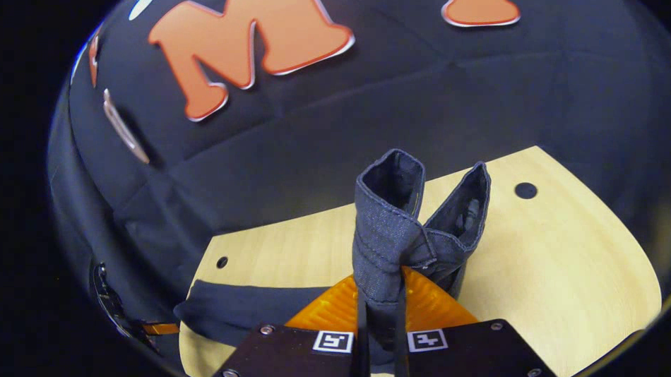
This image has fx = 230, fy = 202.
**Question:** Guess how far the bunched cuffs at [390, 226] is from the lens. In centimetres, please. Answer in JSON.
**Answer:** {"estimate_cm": 9.7}

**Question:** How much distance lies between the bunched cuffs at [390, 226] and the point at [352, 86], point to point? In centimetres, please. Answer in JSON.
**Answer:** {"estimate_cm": 33.1}

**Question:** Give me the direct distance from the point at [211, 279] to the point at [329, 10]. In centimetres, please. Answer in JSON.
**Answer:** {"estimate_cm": 79.6}

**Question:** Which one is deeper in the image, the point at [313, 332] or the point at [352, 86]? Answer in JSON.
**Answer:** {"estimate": "point at [352, 86]"}

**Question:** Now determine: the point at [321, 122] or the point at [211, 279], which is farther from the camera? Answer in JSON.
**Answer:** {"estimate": "point at [211, 279]"}

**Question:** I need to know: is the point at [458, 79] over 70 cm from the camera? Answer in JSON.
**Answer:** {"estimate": false}

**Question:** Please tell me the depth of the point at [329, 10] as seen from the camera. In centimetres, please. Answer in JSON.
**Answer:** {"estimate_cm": 24.7}

